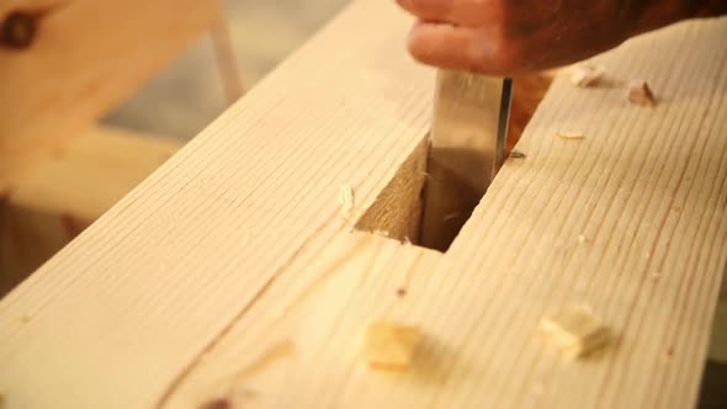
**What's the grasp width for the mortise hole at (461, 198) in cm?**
3.6

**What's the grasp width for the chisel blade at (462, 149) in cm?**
3.0

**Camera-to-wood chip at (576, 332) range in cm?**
37.3

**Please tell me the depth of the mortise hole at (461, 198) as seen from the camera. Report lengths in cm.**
48.2

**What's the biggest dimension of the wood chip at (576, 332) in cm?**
2.4

